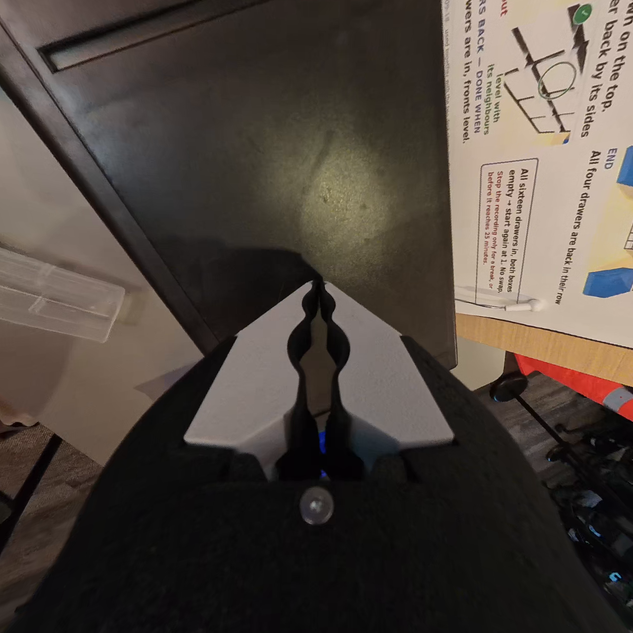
Prompt: Find the difference in distance from the camera, the point at (565, 353) versus the printed instruction sheet at (550, 159). In inches, please. Tell me briefly.
Response: Around 2.7 inches, I think.

Prompt: How much further from the camera does the point at (380, 192) appear to be than the black cabinet at (277, 141), in inches? Tell me briefly.
Response: It's 0.8 inches deeper.

Prompt: Measure how far the point at (612, 167) and the black cabinet at (277, 141) are from each other. In inches, please. Tell me briefly.
Response: roughly 7.7 inches

Prompt: Which of the two, the point at (612, 167) or the point at (150, 278), is further from the camera? Tell me briefly.
Response: That would be the point at (612, 167).

